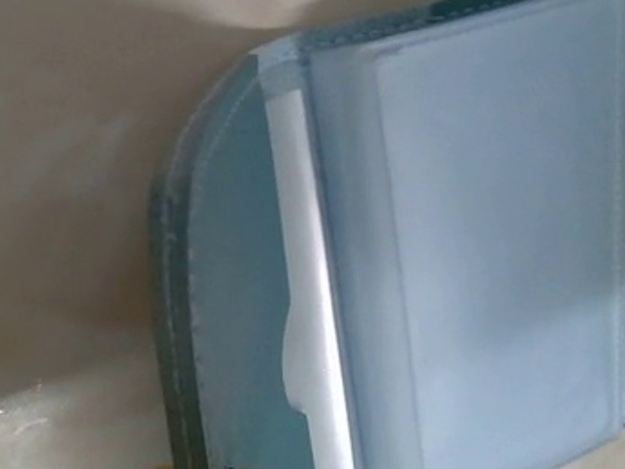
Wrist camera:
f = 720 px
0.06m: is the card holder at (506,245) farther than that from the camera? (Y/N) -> Y
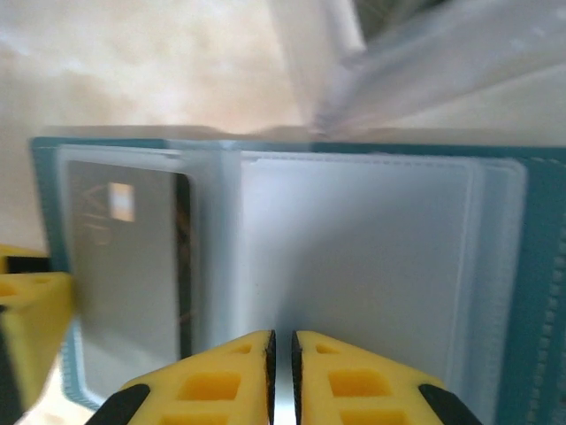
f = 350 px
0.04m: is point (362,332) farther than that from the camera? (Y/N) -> Y
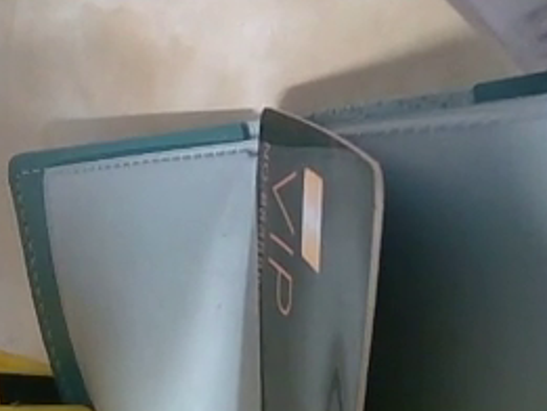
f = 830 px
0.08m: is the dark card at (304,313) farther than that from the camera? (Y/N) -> Y
